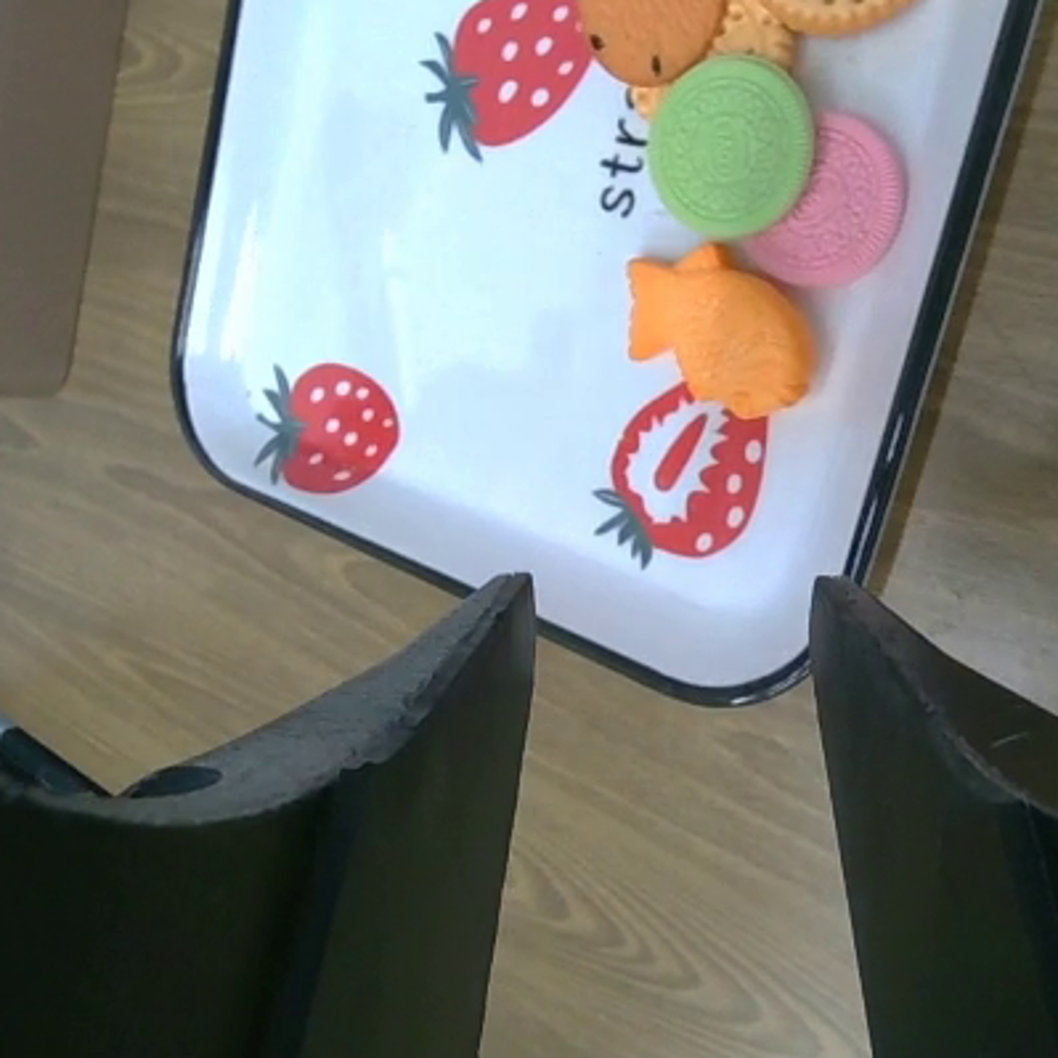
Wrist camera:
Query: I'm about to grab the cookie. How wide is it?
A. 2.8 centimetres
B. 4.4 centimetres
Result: B
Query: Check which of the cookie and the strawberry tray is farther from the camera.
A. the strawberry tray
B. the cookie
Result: A
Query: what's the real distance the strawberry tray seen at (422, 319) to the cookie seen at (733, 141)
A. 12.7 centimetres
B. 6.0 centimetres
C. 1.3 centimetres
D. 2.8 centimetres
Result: A
